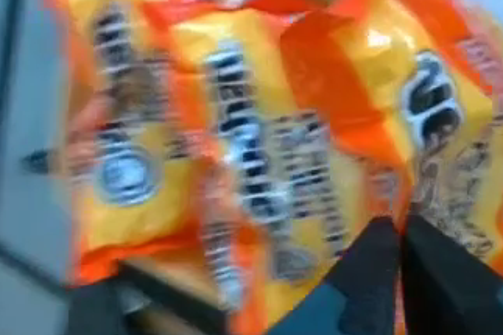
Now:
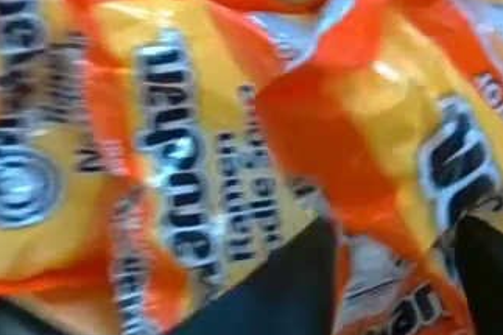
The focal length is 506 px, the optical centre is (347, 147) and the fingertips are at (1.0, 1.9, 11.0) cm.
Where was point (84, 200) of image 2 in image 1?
[176, 180]
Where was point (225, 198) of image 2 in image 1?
[286, 169]
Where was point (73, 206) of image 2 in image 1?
[169, 186]
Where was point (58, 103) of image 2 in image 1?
[151, 106]
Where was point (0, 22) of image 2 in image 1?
[103, 48]
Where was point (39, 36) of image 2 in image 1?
[133, 56]
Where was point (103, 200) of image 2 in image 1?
[190, 179]
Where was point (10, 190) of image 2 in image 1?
[122, 177]
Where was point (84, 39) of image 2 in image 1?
[167, 54]
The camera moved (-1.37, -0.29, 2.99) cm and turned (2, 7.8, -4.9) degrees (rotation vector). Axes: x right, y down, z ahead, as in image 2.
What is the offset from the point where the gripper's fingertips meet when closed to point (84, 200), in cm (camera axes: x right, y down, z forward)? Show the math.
Match in image 1: (176, 180)
Lens distortion: small
Without the rotation = (176, 180) rotated by (-2, -7.8, 4.9) degrees = (91, 182)
Disparity in y = 182 - 200 = -18 px
Pixels from centre = 182 - 147 = 35 px
Depth = (focal length · move down - pixels from centre · move ahead) / disparity = (506 · (-0.29) - 35 · 2.99) / (-18) = (-146.74 - 104.65) / (-18) = -251.39 / (-18) = 14.0 cm
Right of the camera = (x - centre x) · depth / focal length = (84 - 347) · 14.0 / 506 = -7.3 cm
Down from the camera = (y - centre y) · depth / focal length = (200 - 147) · 14.0 / 506 = 1.5 cm
From the fingertips = (right, down, depth) - fingertips = (-7.3, 1.5, 14.0) - (1.0, 1.9, 11.0) = (-8.3, -0.4, 3.0) cm
Between the fingers? no
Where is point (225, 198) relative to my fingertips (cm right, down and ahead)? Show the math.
Match in image 1: (286, 169)
Lens distortion: small
Without the rotation = (286, 169) rotated by (-2, -7.8, 4.9) degrees = (212, 179)
Disparity in y = 179 - 198 = -19 px
Pixels from centre = 179 - 147 = 32 px
Depth = (focal length · move down - pixels from centre · move ahead) / disparity = (506 · (-0.29) - 32 · 2.99) / (-19) = (-146.74 - 95.68) / (-19) = -242.42 / (-19) = 12.8 cm
Right of the camera = (x - centre x) · depth / focal length = (225 - 347) · 12.8 / 506 = -3.1 cm
Down from the camera = (y - centre y) · depth / focal length = (198 - 147) · 12.8 / 506 = 1.3 cm
From the fingertips = (right, down, depth) - fingertips = (-3.1, 1.3, 12.8) - (1.0, 1.9, 11.0) = (-4.1, -0.6, 1.8) cm
Between the fingers? no
